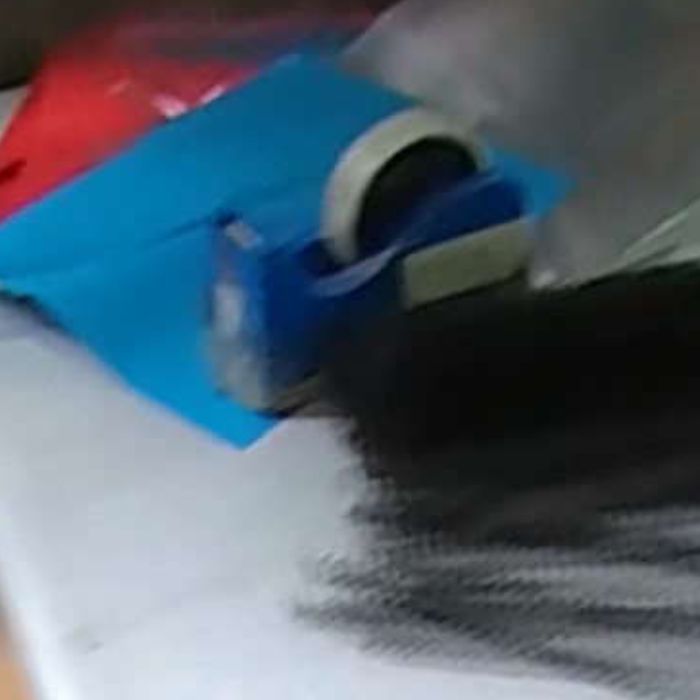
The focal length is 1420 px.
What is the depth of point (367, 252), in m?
0.635
